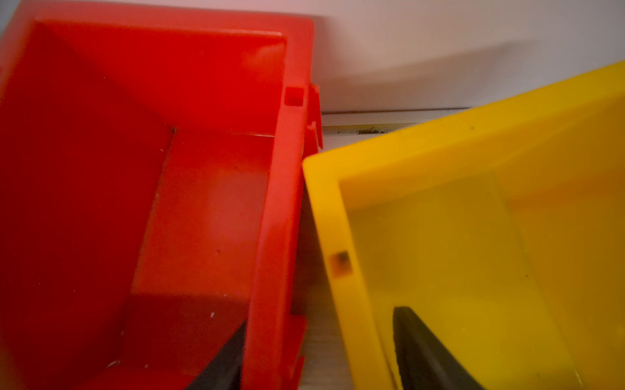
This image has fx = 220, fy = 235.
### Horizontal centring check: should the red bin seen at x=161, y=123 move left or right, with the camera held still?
Right

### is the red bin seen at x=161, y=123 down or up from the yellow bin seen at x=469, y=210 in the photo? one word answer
Up

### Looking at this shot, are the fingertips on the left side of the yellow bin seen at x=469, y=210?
Yes

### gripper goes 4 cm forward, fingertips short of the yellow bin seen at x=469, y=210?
Yes

